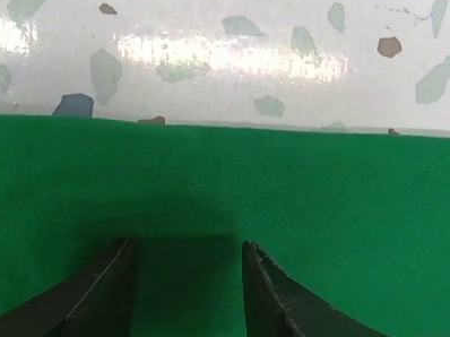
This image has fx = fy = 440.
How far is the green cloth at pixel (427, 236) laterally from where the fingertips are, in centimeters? That's 9.9 centimeters to the right.
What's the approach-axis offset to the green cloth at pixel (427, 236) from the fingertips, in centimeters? Around 2.3 centimeters forward.
